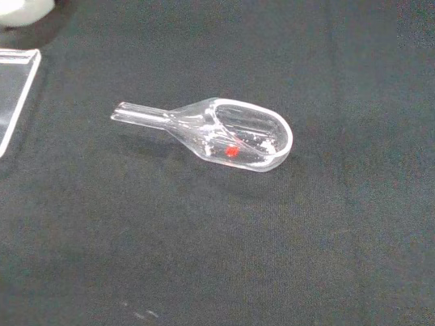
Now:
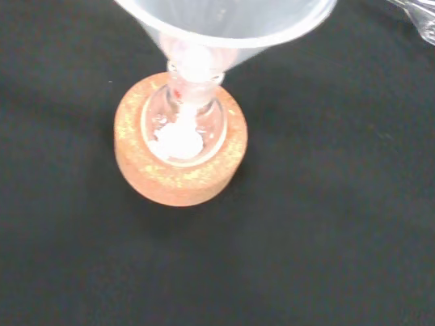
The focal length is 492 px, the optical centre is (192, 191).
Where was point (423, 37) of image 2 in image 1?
[201, 157]
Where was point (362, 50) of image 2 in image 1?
[117, 196]
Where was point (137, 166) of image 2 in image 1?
out of view
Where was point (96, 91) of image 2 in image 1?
out of view
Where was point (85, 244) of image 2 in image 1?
out of view
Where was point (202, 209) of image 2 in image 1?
out of view
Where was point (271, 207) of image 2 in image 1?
out of view
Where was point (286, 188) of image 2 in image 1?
out of view
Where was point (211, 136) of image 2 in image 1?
out of view
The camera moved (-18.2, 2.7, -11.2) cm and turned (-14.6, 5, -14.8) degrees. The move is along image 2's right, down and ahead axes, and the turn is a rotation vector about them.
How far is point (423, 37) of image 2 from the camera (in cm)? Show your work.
In image 1: (201, 157)
Lens distortion: small
Corrected for the turn = (201, 157) rotated by (14.6, -5, 14.8) degrees = (183, 25)
Disparity in x = 183 − 423 = -240 px
Pixels from centre = 183 − 192 = -9 px
Depth = (focal length × move right − pixels from centre × move ahead) / disparity = (492 × (-18.2) − (-9) × (-11.2)) / (-240) = (-8954.4 − 100.8) / (-240) = -9055.2 / (-240) = 37.7 cm
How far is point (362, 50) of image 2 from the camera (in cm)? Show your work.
In image 1: (117, 196)
Lens distortion: small
Corrected for the turn = (117, 196) rotated by (14.6, -5, 14.8) degrees = (87, 42)
Disparity in x = 87 − 362 = -275 px
Pixels from centre = 87 − 192 = -105 px
Depth = (focal length × move right − pixels from centre × move ahead) / disparity = (492 × (-18.2) − (-105) × (-11.2)) / (-275) = (-8954.4 − 1176) / (-275) = -10130.4 / (-275) = 36.8 cm
